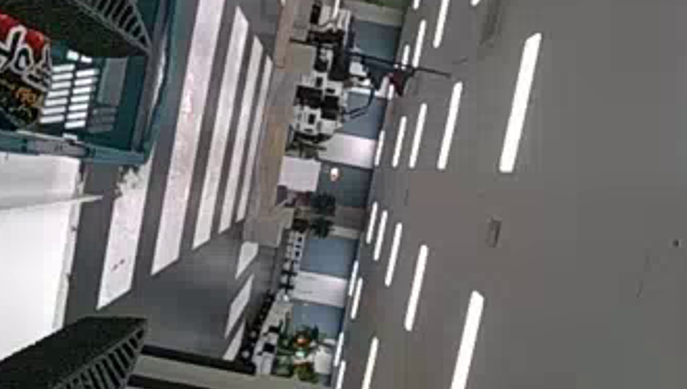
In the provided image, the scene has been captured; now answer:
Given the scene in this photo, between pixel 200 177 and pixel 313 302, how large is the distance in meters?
12.155

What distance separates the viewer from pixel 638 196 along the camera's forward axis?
243.1 centimetres

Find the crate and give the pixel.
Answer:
(159, 73)

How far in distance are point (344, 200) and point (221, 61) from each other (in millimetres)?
11467

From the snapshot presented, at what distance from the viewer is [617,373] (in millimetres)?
2318

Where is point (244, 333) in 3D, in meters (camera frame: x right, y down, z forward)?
(-1.991, 2.798, 8.982)

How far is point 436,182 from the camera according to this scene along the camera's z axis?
695.6cm

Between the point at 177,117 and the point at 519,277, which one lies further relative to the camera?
the point at 519,277

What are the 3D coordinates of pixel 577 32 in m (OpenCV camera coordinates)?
(1.761, -1.229, 3.466)

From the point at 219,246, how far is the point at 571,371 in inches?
146.89

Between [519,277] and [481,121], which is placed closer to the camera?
[519,277]

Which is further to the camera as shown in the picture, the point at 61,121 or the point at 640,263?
the point at 640,263

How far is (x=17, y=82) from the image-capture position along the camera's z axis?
15.36 inches

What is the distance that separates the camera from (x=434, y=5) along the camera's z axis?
32.706ft

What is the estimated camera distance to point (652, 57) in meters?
2.554

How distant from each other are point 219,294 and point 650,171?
4.790 metres

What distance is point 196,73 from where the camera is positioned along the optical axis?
3225 mm

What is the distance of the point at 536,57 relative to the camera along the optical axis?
4.127 m
